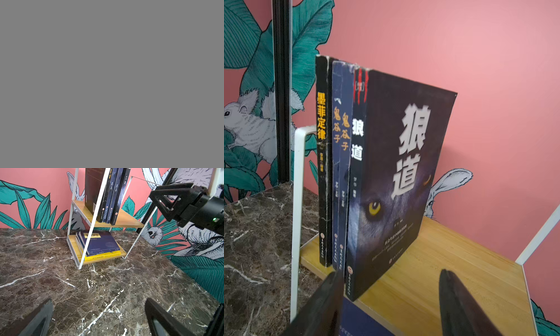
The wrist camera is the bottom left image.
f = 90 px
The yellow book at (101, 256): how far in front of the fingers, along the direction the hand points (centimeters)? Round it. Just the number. 32
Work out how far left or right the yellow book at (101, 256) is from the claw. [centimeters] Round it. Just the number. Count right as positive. 2
